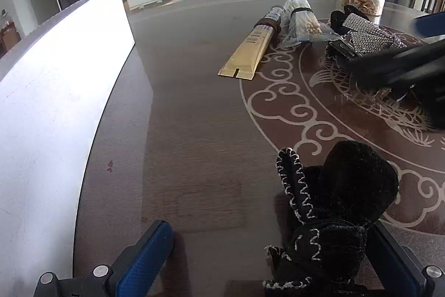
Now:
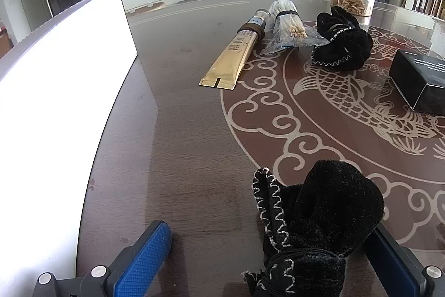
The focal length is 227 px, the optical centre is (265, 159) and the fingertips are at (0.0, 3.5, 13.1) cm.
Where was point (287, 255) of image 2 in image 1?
[313, 226]
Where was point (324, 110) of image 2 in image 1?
[338, 102]
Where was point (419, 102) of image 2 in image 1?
[428, 97]
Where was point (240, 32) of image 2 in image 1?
[257, 26]
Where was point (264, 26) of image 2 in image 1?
[280, 22]
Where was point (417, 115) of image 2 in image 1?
[425, 110]
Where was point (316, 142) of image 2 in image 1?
[332, 130]
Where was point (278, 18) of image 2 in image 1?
[294, 14]
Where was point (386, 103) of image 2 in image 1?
[396, 98]
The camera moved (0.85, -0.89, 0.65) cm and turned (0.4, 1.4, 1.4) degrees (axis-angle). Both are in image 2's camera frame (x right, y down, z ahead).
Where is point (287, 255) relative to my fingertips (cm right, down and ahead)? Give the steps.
Match in image 1: (313, 226)
Lens distortion: too large to triangulate
Estimated depth ≈ 7.5 cm
Right of the camera ≈ 0.8 cm
Down from the camera ≈ 3.4 cm
Offset = (right, down, depth) - fingertips = (0.8, 3.4, 7.5) - (0.0, 3.5, 13.1) = (0.8, -0.1, -5.6) cm
If I closed now, would that point be between the fingertips? no
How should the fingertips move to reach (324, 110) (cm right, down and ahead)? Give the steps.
Match in image 1: (338, 102)
Lens distortion: small
Without the rotation = (338, 102) rotated by (-0.4, -1.4, -1.4) degrees = (330, 102)
Disparity in y = 102 - 110 = -8 px, too small to triangulate
Estimated depth ≈ 16.6 cm
Right of the camera ≈ 4.5 cm
Down from the camera ≈ -3.7 cm
Offset = (right, down, depth) - fingertips = (4.5, -3.7, 16.6) - (0.0, 3.5, 13.1) = (4.5, -7.2, 3.5) cm
If I closed now, would that point be between the fingertips? no
